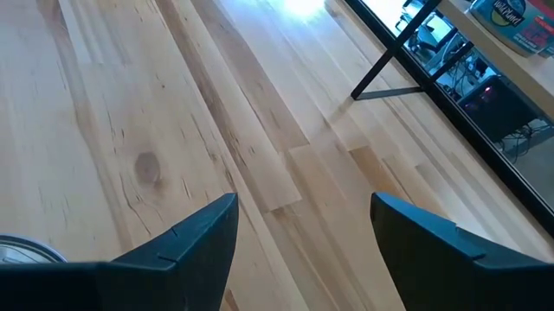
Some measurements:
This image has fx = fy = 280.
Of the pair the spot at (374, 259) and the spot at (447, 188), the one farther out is the spot at (447, 188).
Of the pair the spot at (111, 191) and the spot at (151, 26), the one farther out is the spot at (151, 26).
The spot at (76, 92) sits 20.7 centimeters from the camera.
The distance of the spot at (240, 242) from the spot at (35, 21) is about 24.3 centimeters.
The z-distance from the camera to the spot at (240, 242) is 19.8 centimeters.
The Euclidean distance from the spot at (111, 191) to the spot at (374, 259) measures 20.9 centimeters.
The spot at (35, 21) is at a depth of 22.7 centimeters.
